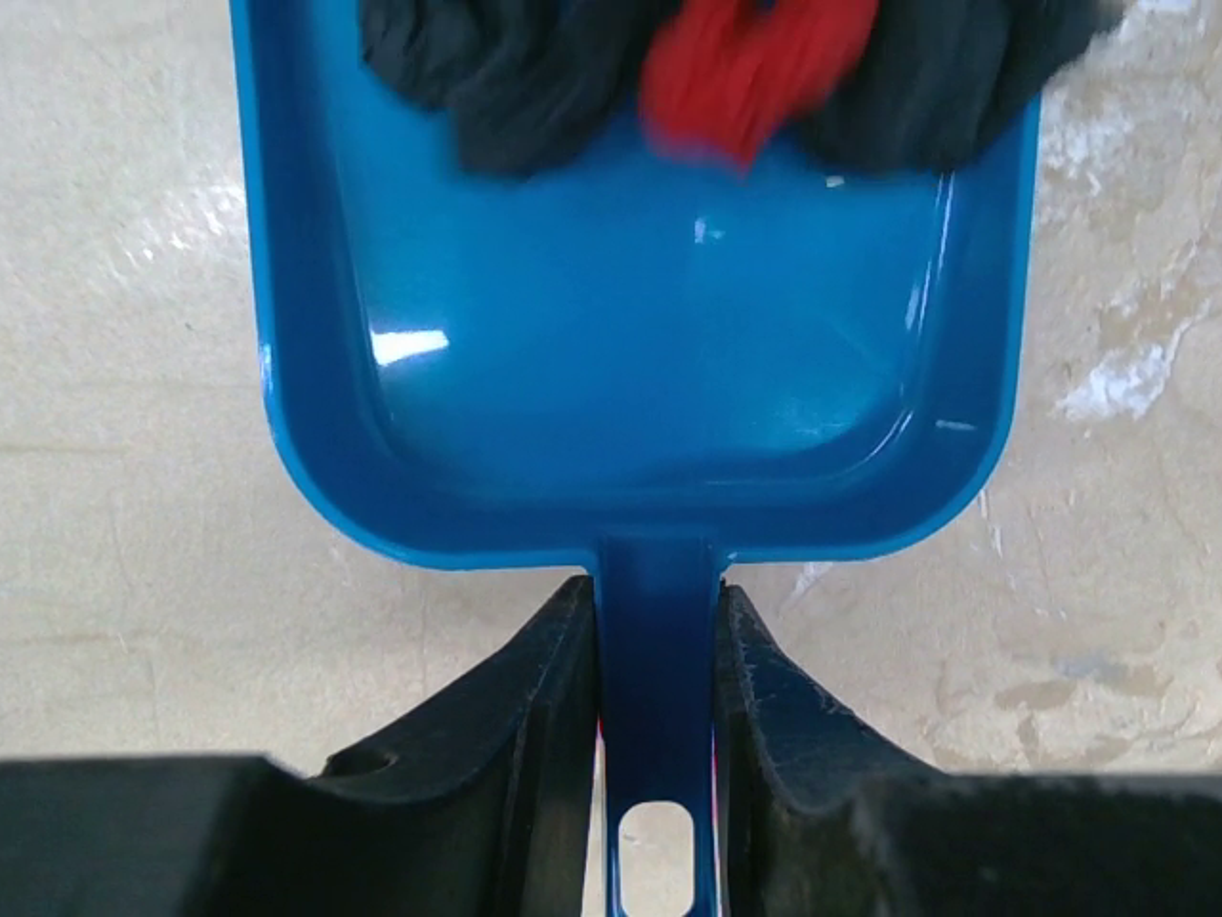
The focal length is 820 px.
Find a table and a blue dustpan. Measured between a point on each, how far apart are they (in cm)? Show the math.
Table: pixel (69, 383), depth: about 15.6 cm
Blue dustpan: pixel (642, 383), depth: about 15.0 cm
Difference across the image: about 11.1 cm
Depth difference = 15.6 - 15.0 = 0.6 cm
Distance = sqrt(difference across the image^2 + depth difference^2) = sqrt(11.1^2 + 0.6^2) = 11.1 cm
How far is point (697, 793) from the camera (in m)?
0.13
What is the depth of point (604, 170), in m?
0.14
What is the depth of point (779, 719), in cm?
8.5
